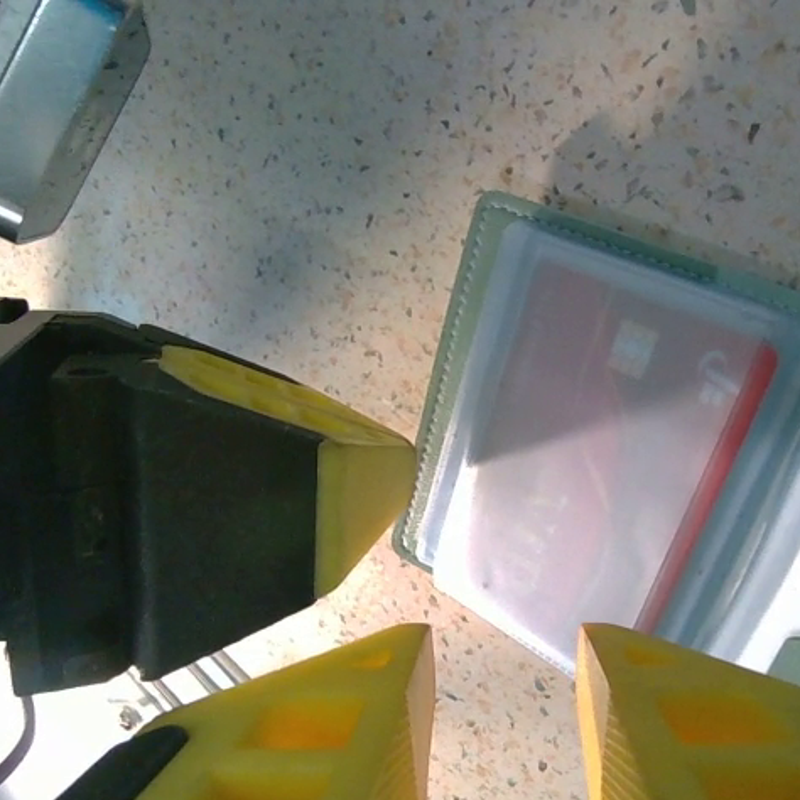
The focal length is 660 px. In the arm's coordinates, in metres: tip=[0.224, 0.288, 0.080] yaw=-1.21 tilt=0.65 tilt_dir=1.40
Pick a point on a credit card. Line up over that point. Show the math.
Credit card: at (611, 422)
Spot straight below the gripper: (654, 539)
Gap right in the image ≈ -0.010 m
Gap up in the image ≈ 0.025 m
Image right, in the arm's axes = (cos(yaw), sin(yaw)) = (cos(-1.21), sin(-1.21)) = (0.353, -0.936)
Image up, in the arm's axes = (-sin(yaw), cos(yaw)) = (0.936, 0.353)
Move = gap right × image right + gap up × image up = -0.010 × (0.353, -0.936) + 0.025 × (0.936, 0.353) = (0.020, 0.018) m
New position = tip + move = (0.224, 0.288) + (0.020, 0.018) = (0.244, 0.306) m
Length of the move = √(0.020² + 0.018²) = 0.027 m
Lined up before the move (within 0.02 m)? 0.027 ≥ 0.02, so no
